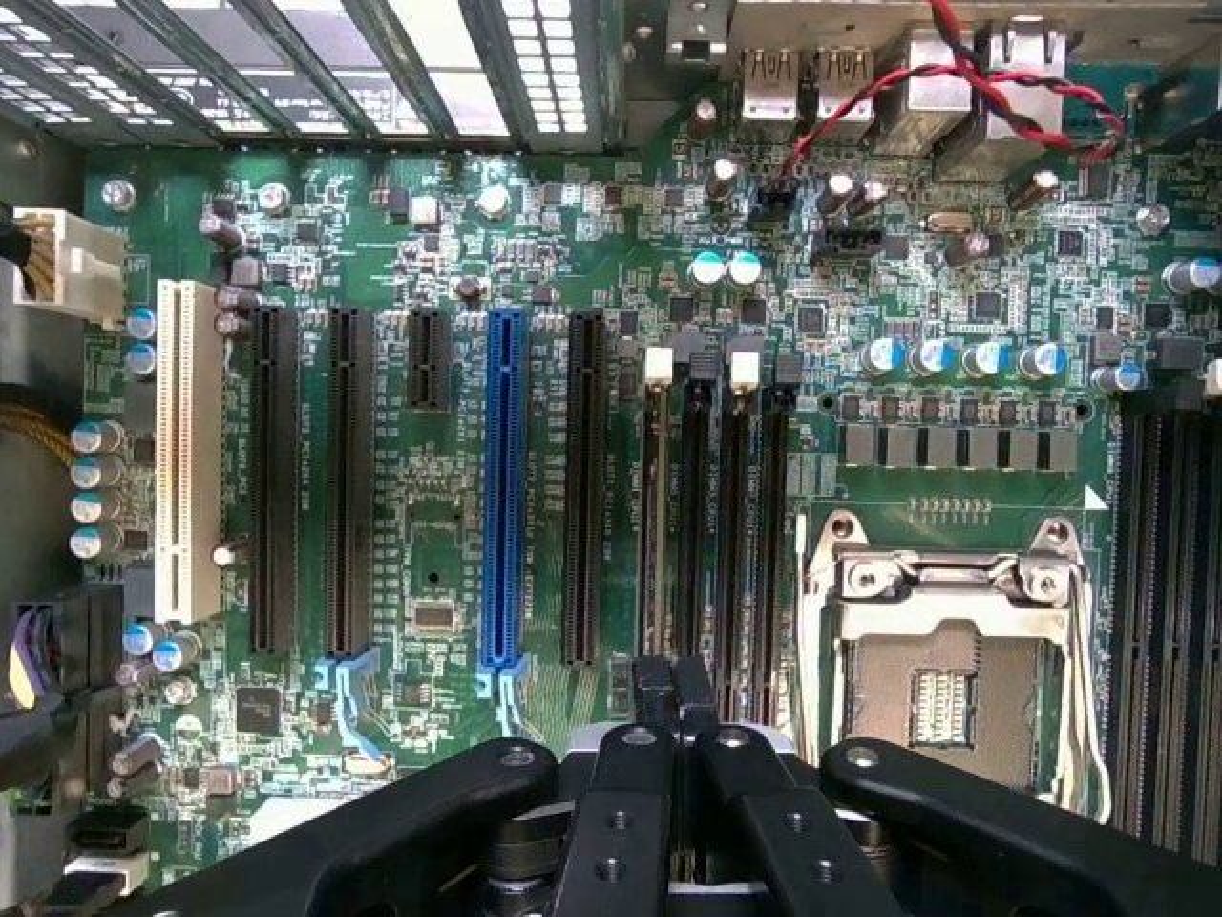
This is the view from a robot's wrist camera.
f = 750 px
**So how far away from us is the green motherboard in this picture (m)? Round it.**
0.19

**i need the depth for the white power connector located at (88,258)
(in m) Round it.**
0.18

